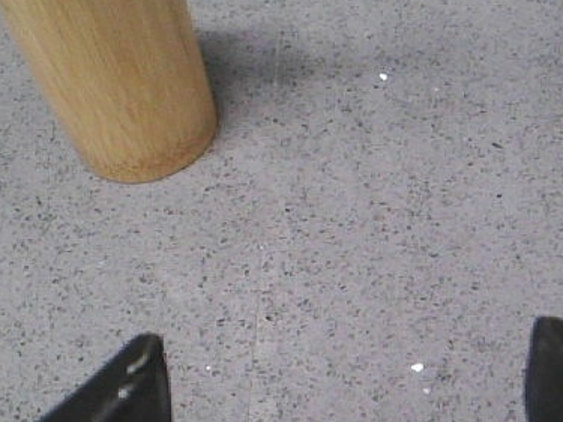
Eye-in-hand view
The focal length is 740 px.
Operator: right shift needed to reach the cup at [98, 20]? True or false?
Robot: false
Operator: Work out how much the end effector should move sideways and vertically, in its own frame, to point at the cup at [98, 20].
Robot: left: 103 mm, up: 26 mm
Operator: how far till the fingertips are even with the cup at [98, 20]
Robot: 205 mm
